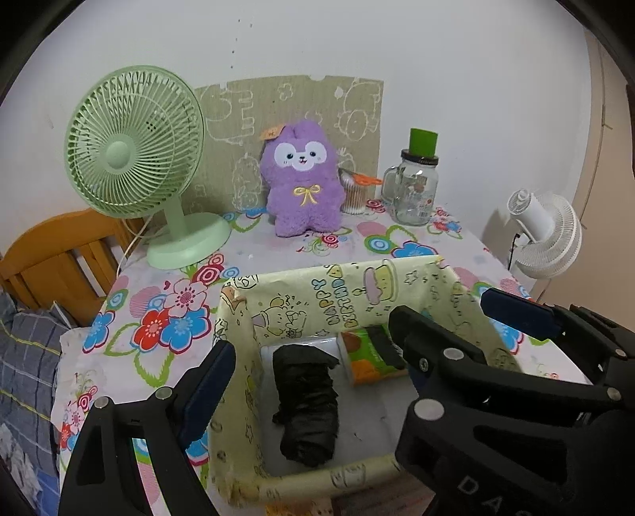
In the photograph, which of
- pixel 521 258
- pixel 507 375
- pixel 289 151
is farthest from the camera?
pixel 521 258

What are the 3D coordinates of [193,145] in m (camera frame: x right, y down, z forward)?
(-0.158, -0.164, 0.241)

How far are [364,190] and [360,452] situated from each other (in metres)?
0.431

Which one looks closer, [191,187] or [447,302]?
[447,302]

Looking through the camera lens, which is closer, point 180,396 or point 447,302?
point 180,396

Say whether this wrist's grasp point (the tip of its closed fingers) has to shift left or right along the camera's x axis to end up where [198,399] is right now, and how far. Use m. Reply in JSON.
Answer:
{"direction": "left", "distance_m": 0.044}

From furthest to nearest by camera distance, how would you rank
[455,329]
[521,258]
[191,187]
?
[521,258], [191,187], [455,329]

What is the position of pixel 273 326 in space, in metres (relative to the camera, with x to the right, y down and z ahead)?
(-0.042, 0.045, 0.215)

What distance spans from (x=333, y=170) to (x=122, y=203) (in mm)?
342

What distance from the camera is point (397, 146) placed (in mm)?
477

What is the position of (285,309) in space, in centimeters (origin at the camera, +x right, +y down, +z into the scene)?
(-3.0, 2.7, 20.6)

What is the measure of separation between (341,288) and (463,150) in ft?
1.887

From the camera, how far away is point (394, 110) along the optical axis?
1.375 feet

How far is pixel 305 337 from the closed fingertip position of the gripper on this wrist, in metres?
0.103

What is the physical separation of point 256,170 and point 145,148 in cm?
28.1

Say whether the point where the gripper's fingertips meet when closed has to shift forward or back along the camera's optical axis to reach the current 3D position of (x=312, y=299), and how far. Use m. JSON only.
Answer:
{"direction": "forward", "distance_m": 0.072}

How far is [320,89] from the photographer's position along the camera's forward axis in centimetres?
37.3

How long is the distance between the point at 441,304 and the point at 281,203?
11.50 inches

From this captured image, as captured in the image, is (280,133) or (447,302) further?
(280,133)

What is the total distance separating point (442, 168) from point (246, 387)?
0.630 metres

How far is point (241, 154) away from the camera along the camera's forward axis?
43.1 cm

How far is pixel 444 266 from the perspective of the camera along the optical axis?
0.199m

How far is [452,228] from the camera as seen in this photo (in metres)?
0.449

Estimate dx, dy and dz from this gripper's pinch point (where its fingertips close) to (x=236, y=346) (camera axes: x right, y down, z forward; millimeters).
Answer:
(-60, 15, 32)

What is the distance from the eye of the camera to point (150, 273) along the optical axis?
343mm

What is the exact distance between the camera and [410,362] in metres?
0.084

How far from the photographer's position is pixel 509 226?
2.291 ft
